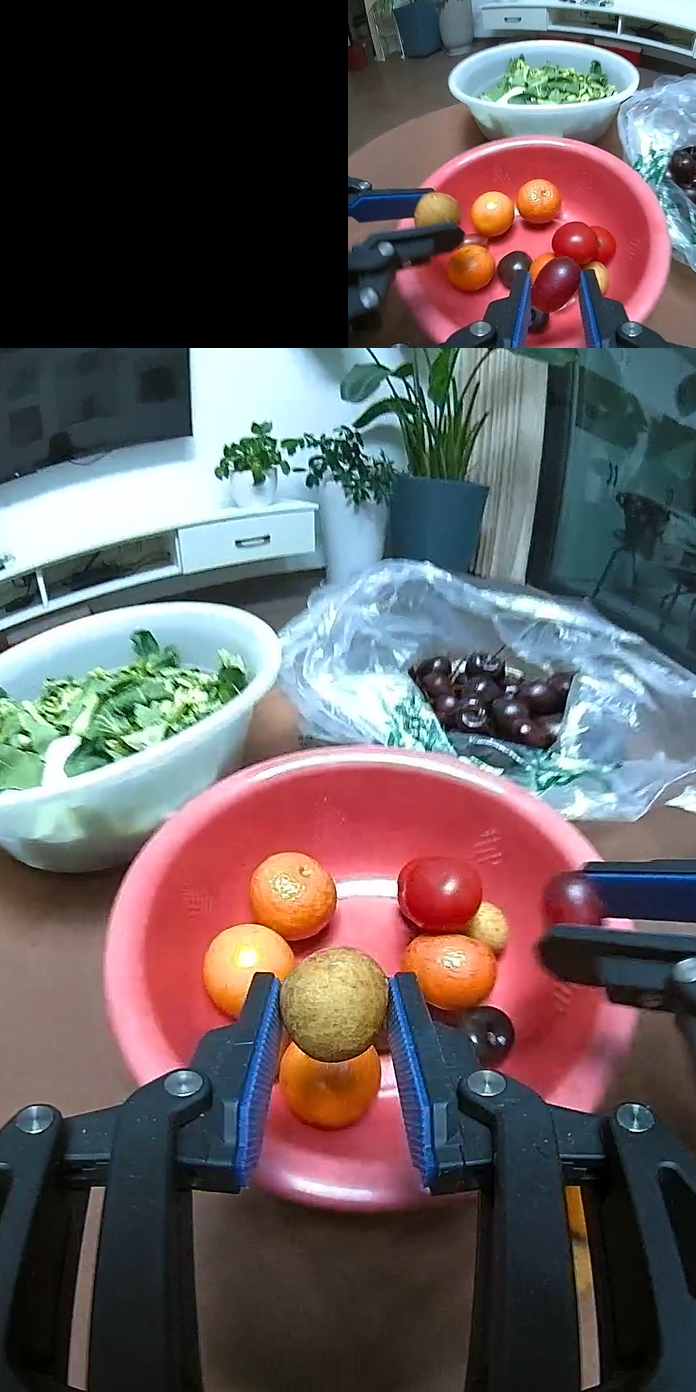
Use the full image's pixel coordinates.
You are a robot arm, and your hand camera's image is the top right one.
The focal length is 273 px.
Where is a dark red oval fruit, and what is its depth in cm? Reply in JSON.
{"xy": [555, 284], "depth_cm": 11.5}
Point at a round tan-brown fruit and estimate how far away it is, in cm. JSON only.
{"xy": [437, 209], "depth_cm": 13.9}
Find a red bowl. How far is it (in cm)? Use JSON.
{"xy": [597, 176], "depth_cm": 23.4}
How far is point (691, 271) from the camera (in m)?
0.220
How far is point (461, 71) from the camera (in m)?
0.307
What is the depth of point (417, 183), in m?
0.289
